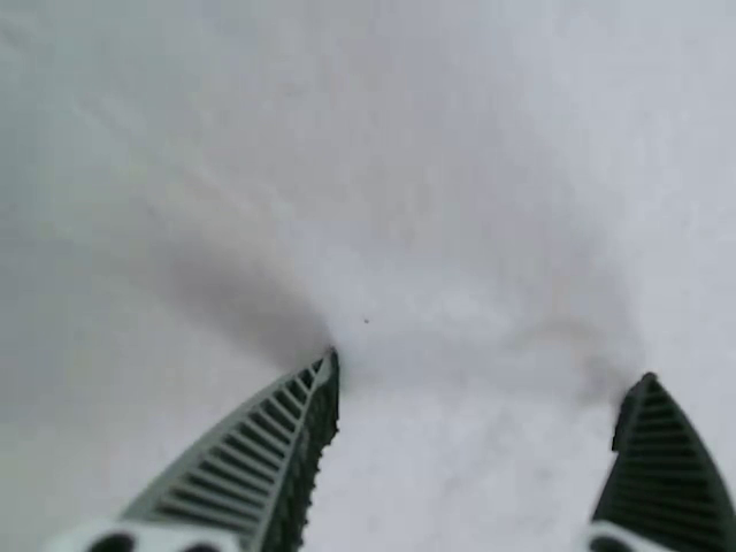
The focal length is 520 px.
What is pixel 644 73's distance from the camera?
0.10 metres

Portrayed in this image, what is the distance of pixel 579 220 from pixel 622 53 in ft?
0.11

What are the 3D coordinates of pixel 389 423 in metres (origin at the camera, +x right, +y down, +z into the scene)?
(0.006, 0.039, 0.137)

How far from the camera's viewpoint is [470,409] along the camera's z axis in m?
0.13

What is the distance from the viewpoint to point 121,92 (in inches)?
4.10

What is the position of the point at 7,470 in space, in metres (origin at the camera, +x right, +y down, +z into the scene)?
(-0.102, 0.055, 0.146)

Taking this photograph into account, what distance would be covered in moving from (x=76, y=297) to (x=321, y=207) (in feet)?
0.21

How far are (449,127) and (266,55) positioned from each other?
3.8cm

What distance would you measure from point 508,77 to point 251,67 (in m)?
0.05

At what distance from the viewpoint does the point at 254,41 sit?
100 mm

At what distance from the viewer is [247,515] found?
83mm

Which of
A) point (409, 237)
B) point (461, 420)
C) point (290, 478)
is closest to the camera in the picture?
point (290, 478)

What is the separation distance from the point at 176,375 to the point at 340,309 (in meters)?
0.05

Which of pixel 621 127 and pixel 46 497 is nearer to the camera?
pixel 621 127

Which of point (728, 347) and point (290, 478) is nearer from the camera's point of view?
point (290, 478)

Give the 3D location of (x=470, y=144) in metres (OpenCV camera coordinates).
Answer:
(0.021, -0.027, 0.106)

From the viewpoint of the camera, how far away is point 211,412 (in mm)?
136

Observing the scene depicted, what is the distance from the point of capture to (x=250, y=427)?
0.10m

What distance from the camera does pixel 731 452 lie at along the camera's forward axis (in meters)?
0.14

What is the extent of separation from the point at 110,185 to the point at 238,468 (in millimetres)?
66

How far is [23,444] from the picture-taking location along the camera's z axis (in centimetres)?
14.2

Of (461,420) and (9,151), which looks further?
(461,420)

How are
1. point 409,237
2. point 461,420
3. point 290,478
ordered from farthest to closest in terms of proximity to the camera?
1. point 461,420
2. point 409,237
3. point 290,478
